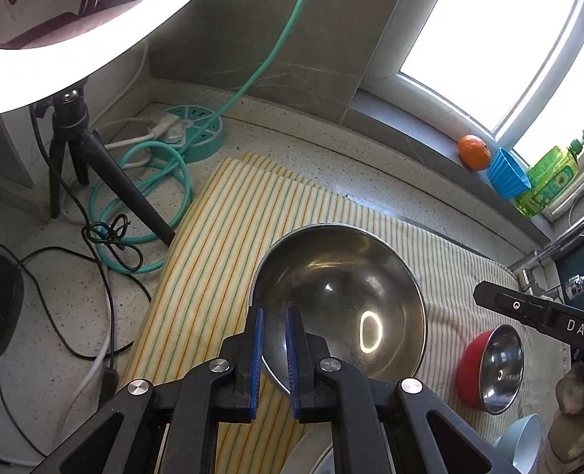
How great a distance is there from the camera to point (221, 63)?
0.351m

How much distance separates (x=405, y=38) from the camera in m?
0.354

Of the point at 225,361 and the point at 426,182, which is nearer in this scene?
the point at 225,361

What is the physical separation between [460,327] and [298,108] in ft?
1.351

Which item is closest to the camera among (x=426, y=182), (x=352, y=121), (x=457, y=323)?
(x=457, y=323)

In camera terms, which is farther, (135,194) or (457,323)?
(457,323)

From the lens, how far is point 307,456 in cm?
14.6

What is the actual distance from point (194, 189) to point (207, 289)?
0.154m

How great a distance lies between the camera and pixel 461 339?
0.276m

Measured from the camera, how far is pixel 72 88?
0.357 feet

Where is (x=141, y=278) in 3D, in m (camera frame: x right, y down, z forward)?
(-0.157, 0.043, 0.243)

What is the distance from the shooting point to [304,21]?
0.280 m

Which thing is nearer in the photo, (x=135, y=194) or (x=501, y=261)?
(x=135, y=194)

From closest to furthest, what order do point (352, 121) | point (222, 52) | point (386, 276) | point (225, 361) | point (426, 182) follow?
point (225, 361) → point (386, 276) → point (222, 52) → point (352, 121) → point (426, 182)

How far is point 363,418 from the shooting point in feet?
0.177

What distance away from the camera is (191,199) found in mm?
310

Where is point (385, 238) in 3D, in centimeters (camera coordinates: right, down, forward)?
(12.1, 0.1, 32.6)

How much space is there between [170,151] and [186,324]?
7.36 inches

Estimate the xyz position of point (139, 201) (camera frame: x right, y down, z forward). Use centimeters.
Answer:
(-13.7, -3.3, 21.0)

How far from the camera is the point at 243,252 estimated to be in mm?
257

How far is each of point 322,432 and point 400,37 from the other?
578mm

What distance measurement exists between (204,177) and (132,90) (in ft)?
0.722

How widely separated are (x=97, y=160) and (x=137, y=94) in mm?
282
